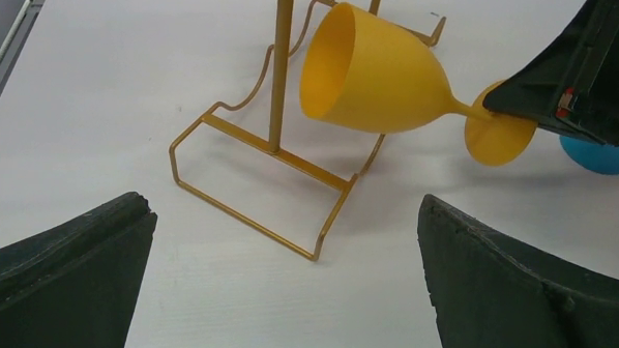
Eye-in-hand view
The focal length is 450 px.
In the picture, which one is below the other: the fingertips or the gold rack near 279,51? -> the fingertips
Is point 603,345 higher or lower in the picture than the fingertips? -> lower
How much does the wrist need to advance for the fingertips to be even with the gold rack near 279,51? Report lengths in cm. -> 16.5
